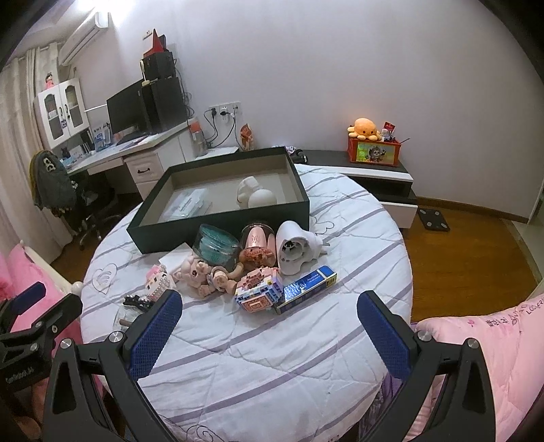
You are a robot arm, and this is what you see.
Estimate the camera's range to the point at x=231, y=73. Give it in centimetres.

approx. 108 centimetres

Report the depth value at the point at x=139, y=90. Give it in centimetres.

approx. 91 centimetres

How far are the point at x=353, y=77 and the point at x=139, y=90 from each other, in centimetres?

approx. 136 centimetres

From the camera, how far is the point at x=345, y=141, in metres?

approx. 1.27 metres

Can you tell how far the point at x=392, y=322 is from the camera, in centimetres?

approx. 7 centimetres

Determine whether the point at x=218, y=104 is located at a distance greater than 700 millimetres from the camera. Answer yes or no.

yes

